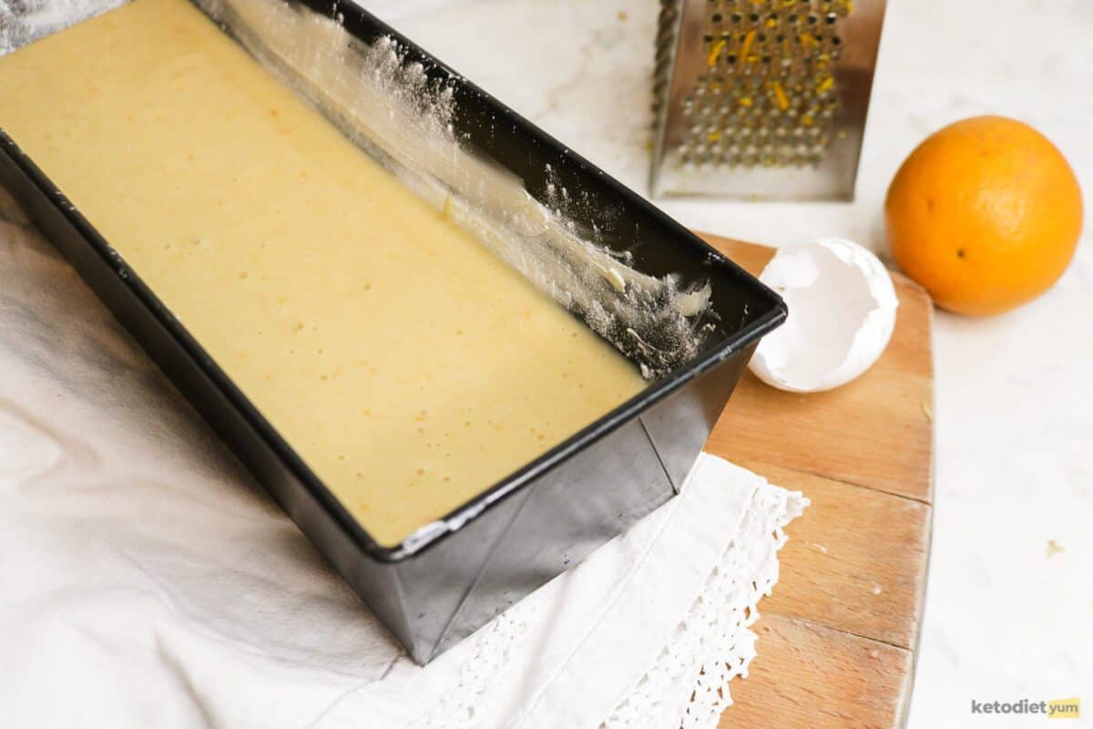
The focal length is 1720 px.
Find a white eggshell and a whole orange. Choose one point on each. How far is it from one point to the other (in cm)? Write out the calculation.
White eggshell: pixel (825, 316), depth: about 57.9 cm
Whole orange: pixel (985, 214), depth: about 59.7 cm
Offset in the image plane: about 6.9 cm
Depth offset = 59.7 - 57.9 = 1.8 cm
Total distance = sqrt(offset in the image plane^2 + depth offset^2) = sqrt(6.9^2 + 1.8^2) = 7.1 cm
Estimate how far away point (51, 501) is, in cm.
50.5
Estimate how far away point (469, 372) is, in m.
0.54
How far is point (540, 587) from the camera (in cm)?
52.4
